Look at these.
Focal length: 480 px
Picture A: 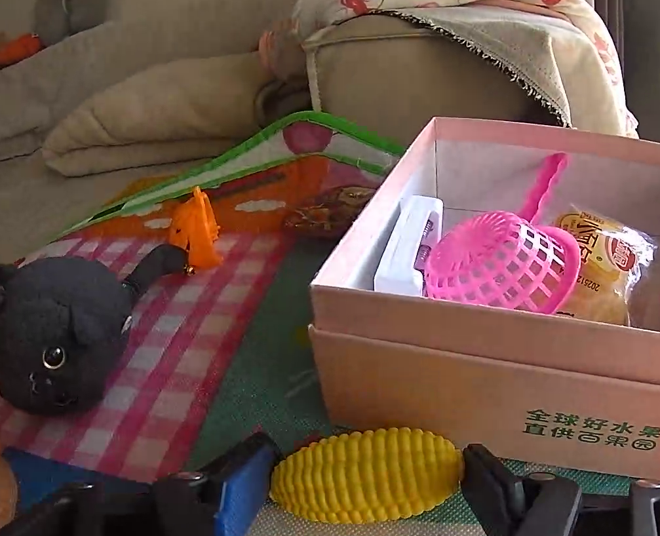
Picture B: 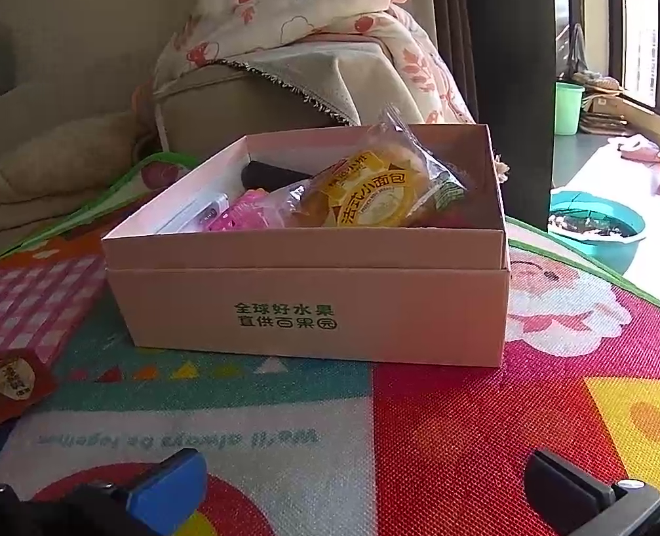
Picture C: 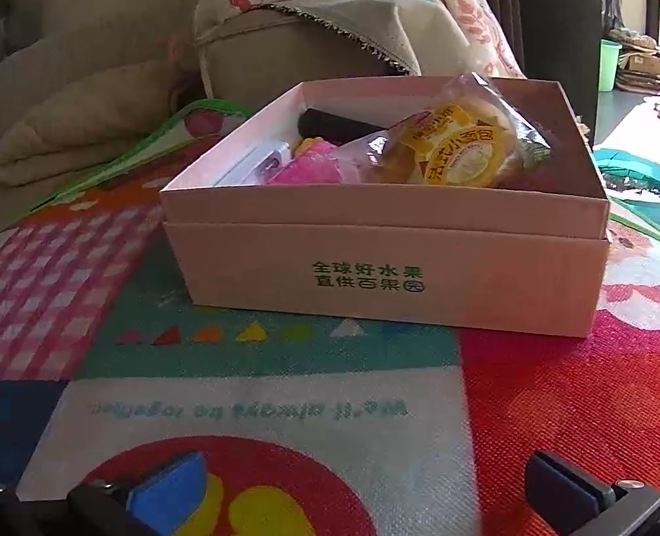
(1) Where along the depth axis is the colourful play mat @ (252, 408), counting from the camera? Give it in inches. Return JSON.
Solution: {"answer_in": 7.6}
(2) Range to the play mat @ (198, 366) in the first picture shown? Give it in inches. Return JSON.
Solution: {"answer_in": 9.1}
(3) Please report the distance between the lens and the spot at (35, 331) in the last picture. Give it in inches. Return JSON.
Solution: {"answer_in": 10.5}
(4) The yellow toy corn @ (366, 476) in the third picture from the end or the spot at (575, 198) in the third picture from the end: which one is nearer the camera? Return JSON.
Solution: {"answer": "yellow toy corn @ (366, 476) in the third picture from the end"}
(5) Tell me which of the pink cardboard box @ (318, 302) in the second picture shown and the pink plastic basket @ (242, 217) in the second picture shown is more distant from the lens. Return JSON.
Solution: {"answer": "pink plastic basket"}
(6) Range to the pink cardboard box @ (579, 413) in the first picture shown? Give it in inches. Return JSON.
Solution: {"answer_in": 5.4}
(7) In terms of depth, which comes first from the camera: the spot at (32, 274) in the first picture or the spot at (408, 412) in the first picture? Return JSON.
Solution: {"answer": "spot at (408, 412) in the first picture"}
